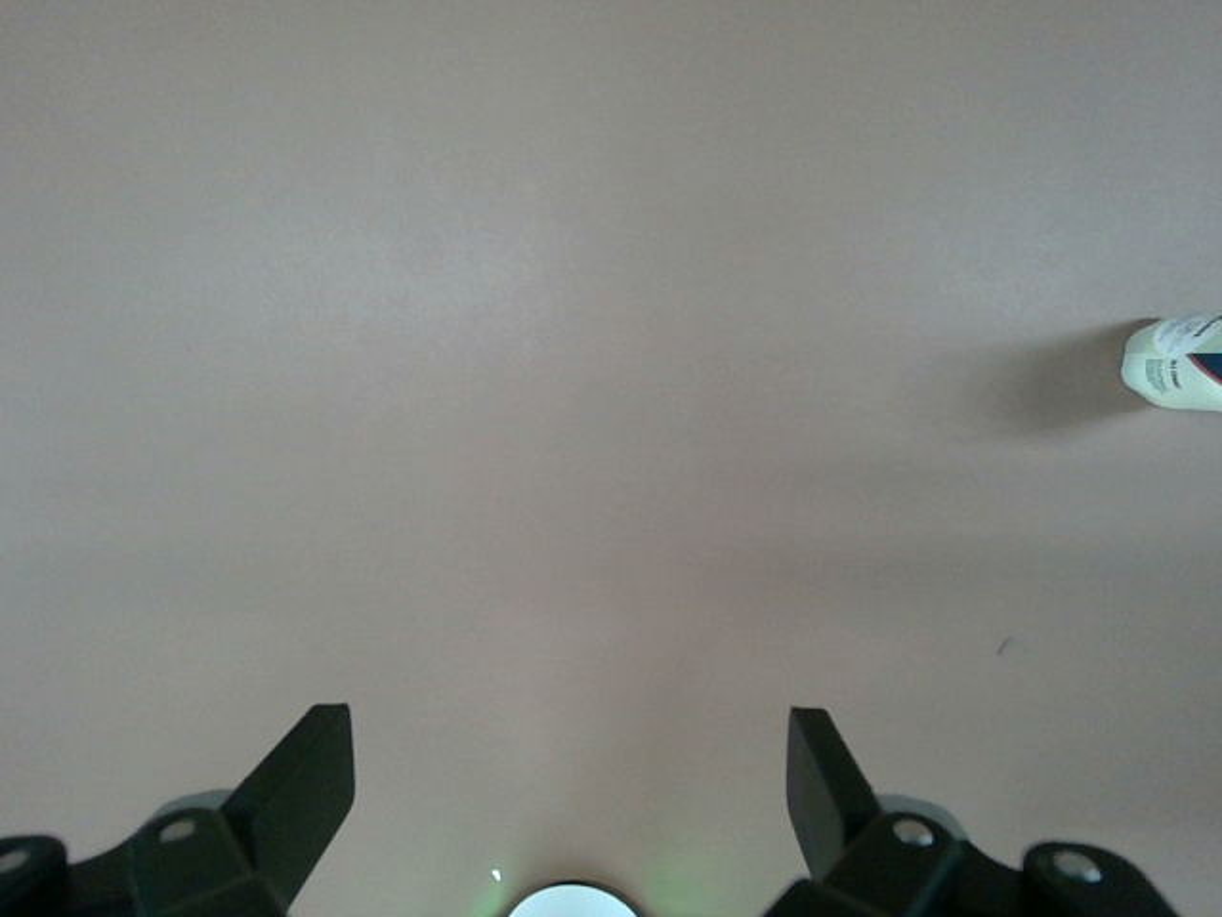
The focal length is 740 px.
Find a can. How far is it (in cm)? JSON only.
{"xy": [1175, 363], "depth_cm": 54.0}
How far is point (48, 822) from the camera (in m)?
0.723
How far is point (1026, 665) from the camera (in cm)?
65.6
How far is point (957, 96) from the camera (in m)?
0.589
